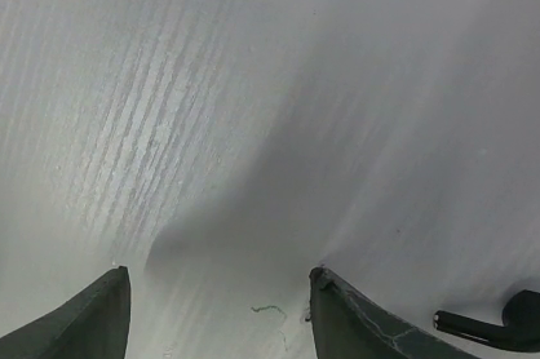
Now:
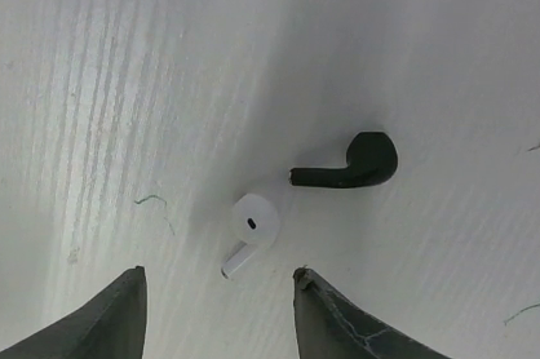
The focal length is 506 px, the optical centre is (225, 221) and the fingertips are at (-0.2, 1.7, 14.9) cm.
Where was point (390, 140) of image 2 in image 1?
out of view
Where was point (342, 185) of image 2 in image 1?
[503, 347]
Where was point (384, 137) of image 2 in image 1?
out of view
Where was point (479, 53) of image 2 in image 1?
out of view
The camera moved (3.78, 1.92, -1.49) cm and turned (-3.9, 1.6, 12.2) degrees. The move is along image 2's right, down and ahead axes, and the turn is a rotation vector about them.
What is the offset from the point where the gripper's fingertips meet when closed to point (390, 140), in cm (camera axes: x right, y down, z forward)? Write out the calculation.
In image 1: out of view, so can't triangulate
Depth by eye ≈ 14.9 cm
Right of the camera = (x - centre x) · depth / focal length = (390 - 225) · 14.9 / 506 = 4.9 cm
Down from the camera = (y - centre y) · depth / focal length = (140 - 221) · 14.9 / 506 = -2.4 cm
From the fingertips = (right, down, depth) - fingertips = (4.9, -2.4, 14.9) - (-0.2, 1.7, 14.9) = (5.1, -4.1, 0.0) cm
Between the fingers? no
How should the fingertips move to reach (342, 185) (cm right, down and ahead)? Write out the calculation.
In image 1: (503, 347)
Lens distortion: small
With the camera's turn undone = (503, 347) rotated by (3.9, -1.6, -12.2) degrees = (498, 251)
Disparity in x = 498 - 342 = 156 px
Pixels from centre = 498 - 225 = 273 px
Depth = (focal length · move right - pixels from centre · move ahead) / disparity = (506 · 3.78 - 273 · (-1.49)) / 156 = (1912.68 - (-406.77)) / 156 = 2319.45 / 156 = 14.9 cm
Right of the camera = (x - centre x) · depth / focal length = (342 - 225) · 14.9 / 506 = 3.4 cm
Down from the camera = (y - centre y) · depth / focal length = (185 - 221) · 14.9 / 506 = -1.1 cm
From the fingertips = (right, down, depth) - fingertips = (3.4, -1.1, 14.9) - (-0.2, 1.7, 14.9) = (3.6, -2.8, 0.0) cm
Between the fingers? no
